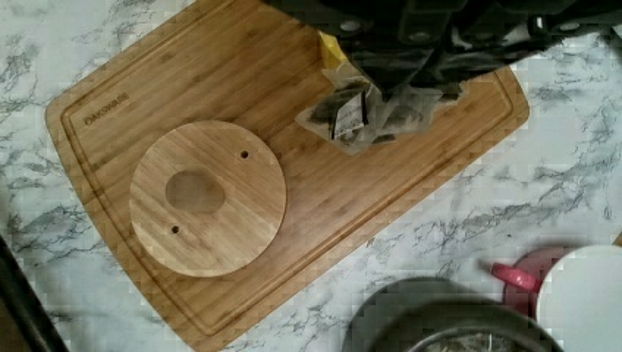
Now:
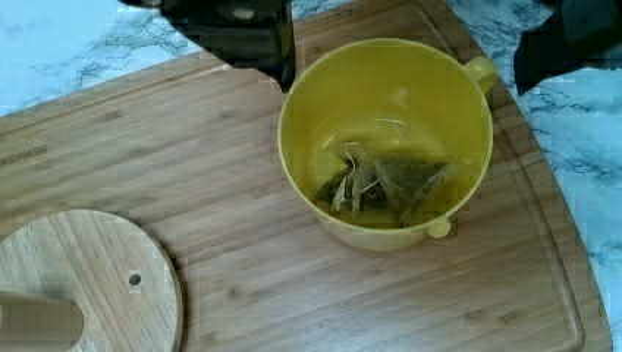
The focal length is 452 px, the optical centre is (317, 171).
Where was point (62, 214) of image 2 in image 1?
[174, 131]
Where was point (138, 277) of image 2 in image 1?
[246, 152]
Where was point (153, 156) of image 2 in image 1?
[210, 77]
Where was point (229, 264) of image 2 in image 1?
[293, 131]
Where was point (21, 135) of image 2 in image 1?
[101, 91]
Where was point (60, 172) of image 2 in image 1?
[147, 108]
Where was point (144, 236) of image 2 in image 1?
[238, 127]
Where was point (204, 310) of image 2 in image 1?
[288, 162]
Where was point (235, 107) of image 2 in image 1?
[255, 27]
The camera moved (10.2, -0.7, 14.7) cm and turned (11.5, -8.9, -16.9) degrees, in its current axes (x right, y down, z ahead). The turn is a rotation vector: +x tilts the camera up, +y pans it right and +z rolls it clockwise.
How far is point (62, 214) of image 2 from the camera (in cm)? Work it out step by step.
Same point in image 1: (174, 131)
Lens distortion: small
Without the rotation = (174, 131) rotated by (-11.5, 8.9, 16.9) degrees = (252, 192)
Shift in x = 252 - 62 = 190 px
Pixels from centre = 252 - 317 = -65 px
Depth = (focal length × move right - pixels from centre × move ahead) / shift = (452 × 10.2 - (-65) × 14.7) / 190 = (4610.4 - (-955.5)) / 190 = 5565.9 / 190 = 29.3 cm
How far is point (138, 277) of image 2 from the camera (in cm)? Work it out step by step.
Same point in image 1: (246, 152)
Lens distortion: small
Without the rotation = (246, 152) rotated by (-11.5, 8.9, 16.9) degrees = (311, 232)
Shift in x = 311 - 138 = 173 px
Pixels from centre = 311 - 317 = -6 px
Depth = (focal length × move right - pixels from centre × move ahead) / shift = (452 × 10.2 - (-6) × 14.7) / 173 = (4610.4 - (-88.2)) / 173 = 4698.6 / 173 = 27.2 cm
